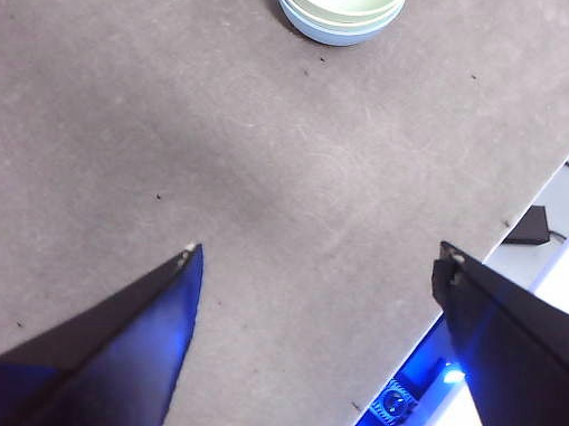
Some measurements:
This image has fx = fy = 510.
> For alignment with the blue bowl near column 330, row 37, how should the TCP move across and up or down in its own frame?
0.4 inches right and 0.3 inches up to line up with the blue bowl.
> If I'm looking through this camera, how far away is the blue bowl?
It's about 20.3 inches away.
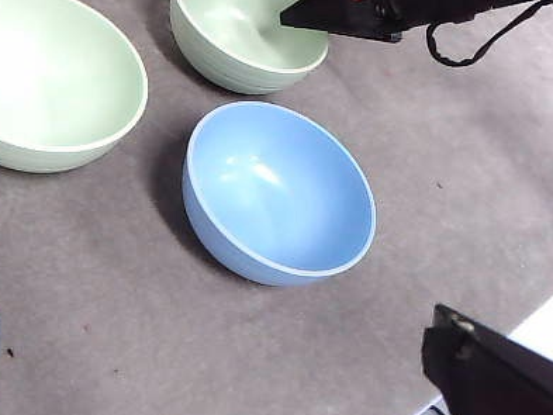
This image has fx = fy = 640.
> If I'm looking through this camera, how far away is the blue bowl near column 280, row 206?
It's about 18.5 inches away.
